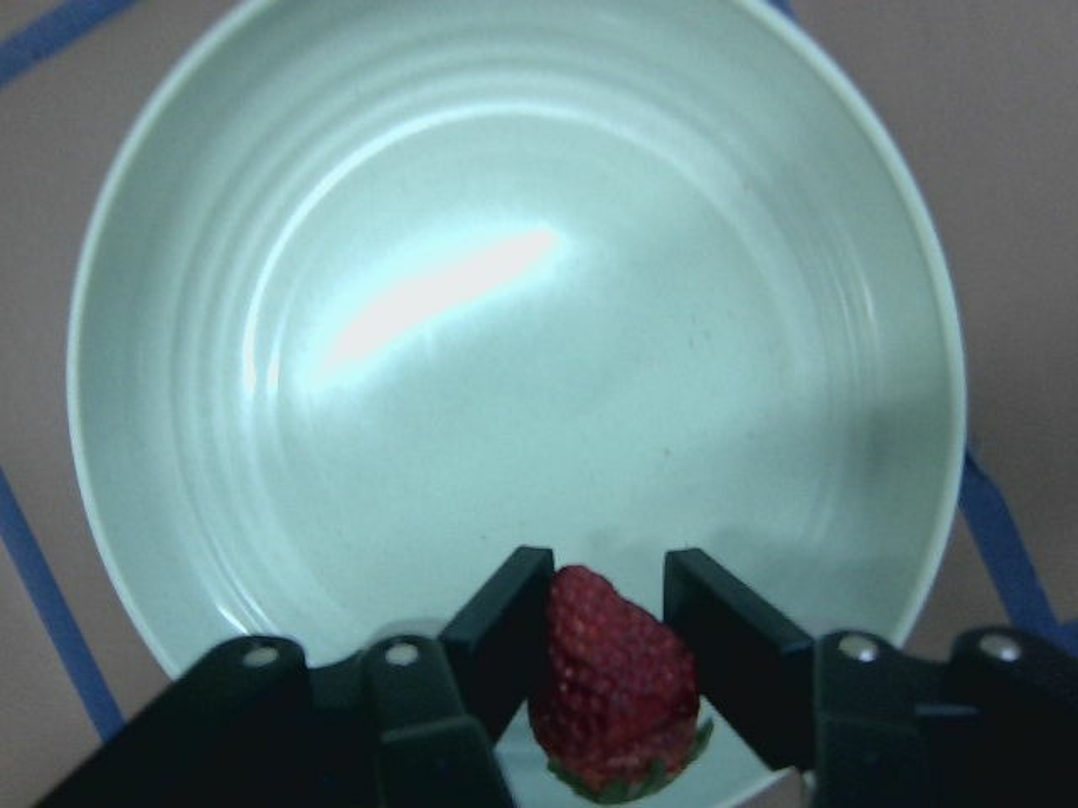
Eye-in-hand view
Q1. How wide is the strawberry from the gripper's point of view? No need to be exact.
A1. 29 millimeters

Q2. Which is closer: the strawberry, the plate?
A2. the strawberry

